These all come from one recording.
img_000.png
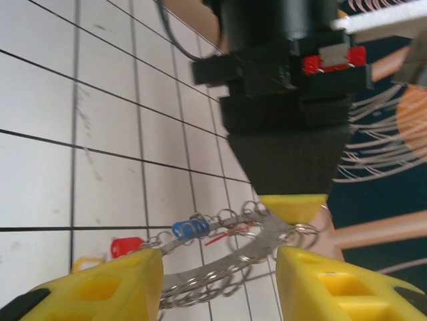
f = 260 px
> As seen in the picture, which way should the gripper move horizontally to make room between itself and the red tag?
Right.
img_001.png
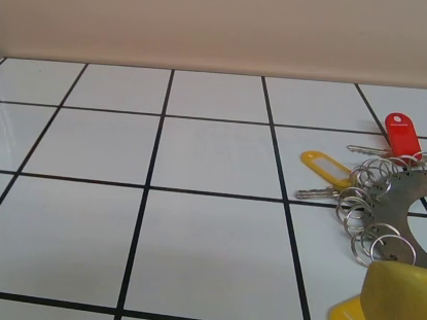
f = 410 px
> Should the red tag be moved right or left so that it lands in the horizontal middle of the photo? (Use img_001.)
Left.
